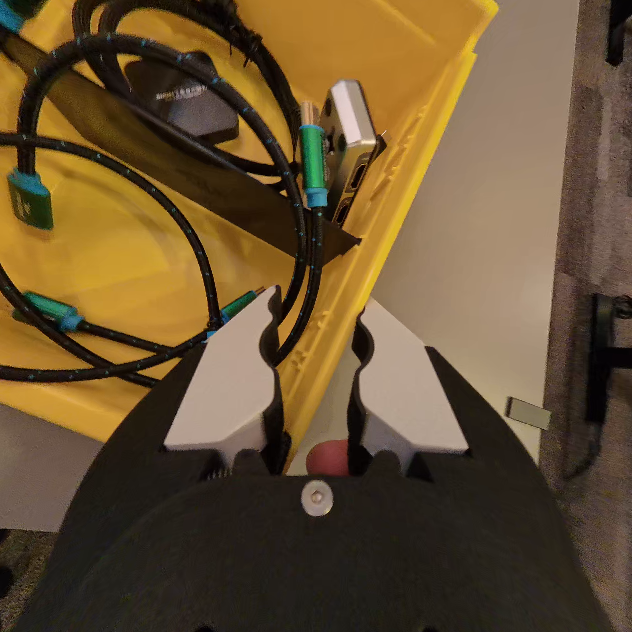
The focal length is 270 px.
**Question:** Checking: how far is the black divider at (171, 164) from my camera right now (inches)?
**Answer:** 5.9 in

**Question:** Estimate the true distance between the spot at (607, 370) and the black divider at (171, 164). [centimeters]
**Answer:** 167.3 cm

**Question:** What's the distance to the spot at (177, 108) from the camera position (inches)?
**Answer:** 7.0 in

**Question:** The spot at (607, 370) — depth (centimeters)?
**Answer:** 112.7 cm

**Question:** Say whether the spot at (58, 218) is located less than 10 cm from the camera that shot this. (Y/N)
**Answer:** N

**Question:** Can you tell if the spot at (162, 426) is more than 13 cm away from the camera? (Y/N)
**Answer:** N

